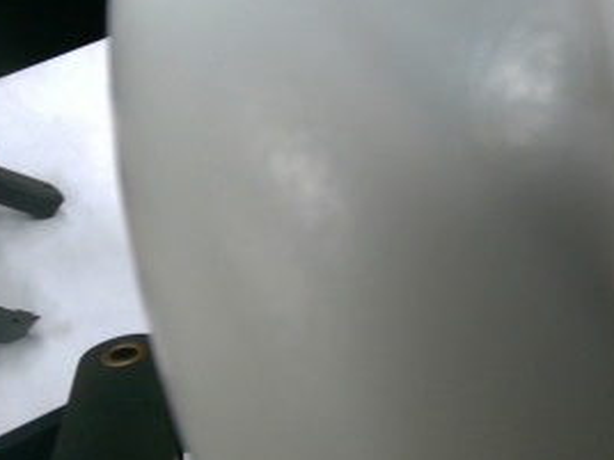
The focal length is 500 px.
Give me the depth of point (x=104, y=319). Answer in m. Reply in plain English.
From the viewpoint of this photo, point (x=104, y=319) is 0.285 m away.
From the camera's point of view, is point (x=17, y=170) or point (x=14, y=193) farther away? Reply in plain English.
For point (x=14, y=193) versus point (x=17, y=170), the deeper object is point (x=17, y=170).
Quick one: depth of point (x=3, y=88) in m? Reply in plain English.
The distance between the lens and point (x=3, y=88) is 0.407 m.
Looking at this photo, what's the depth of point (x=124, y=326) in m? Reply in plain English.
Point (x=124, y=326) is at a depth of 0.282 m.
